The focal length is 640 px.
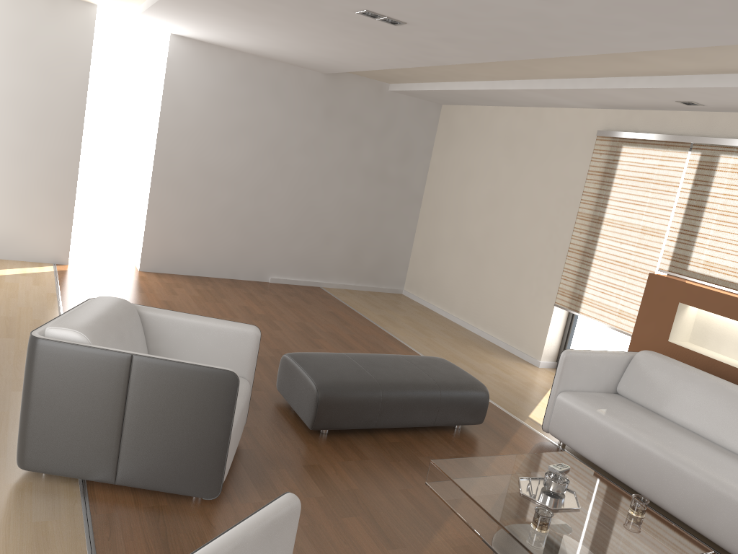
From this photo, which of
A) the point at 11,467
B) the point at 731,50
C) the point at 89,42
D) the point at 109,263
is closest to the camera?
the point at 11,467

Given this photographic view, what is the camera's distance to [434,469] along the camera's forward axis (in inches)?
120

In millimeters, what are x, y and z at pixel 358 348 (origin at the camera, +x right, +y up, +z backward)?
(-93, -641, -5713)

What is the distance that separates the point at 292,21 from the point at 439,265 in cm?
397

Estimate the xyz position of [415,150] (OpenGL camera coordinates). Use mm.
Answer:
(593, 1614, -8157)

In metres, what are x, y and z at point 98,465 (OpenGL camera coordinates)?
(-1.18, -0.82, -2.79)

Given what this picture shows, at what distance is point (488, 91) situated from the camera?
6.22 metres

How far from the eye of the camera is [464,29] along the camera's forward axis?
3.83 metres

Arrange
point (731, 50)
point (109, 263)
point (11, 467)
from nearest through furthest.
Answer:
point (11, 467) → point (731, 50) → point (109, 263)

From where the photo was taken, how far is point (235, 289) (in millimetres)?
6992

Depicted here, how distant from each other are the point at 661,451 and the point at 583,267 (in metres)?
2.51

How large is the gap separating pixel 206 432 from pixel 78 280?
3.97m

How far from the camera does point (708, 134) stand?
4.93m

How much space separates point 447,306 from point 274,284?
209 centimetres

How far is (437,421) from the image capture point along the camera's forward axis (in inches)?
162

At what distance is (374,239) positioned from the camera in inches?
323

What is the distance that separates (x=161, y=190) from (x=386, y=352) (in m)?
3.08

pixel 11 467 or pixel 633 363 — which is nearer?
pixel 11 467

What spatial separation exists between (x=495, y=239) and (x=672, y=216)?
1.99 meters

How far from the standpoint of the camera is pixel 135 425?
2.76m

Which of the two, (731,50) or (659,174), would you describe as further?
(659,174)

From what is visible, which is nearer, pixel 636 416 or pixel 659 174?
pixel 636 416

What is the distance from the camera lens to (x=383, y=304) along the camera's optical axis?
770 cm
